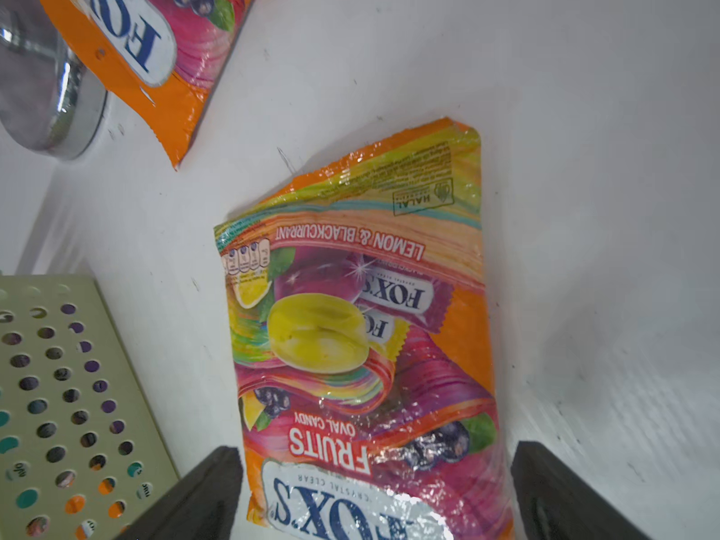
How much more distant from the viewpoint is the point at column 232, row 39 than the point at column 514, row 74? Reply in plain English.
The point at column 232, row 39 is 4.2 centimetres farther back.
How much more distant from the viewpoint is the point at column 11, row 125 than the point at column 470, row 120? Reply in plain English.
The point at column 11, row 125 is 11.0 centimetres farther back.
Depth estimate for the point at column 510, row 91, please. Reply in plain English.
Around 10.7 centimetres.
More than 30 centimetres between the camera and the point at column 492, row 66? Yes or no?
no
Give me the range from the camera to the point at column 300, row 392. Reply in plain English.
Maybe 12.0 centimetres.
need distance the point at column 232, row 39 to the point at column 492, row 66
Reply in plain English.
That's roughly 12.1 centimetres.
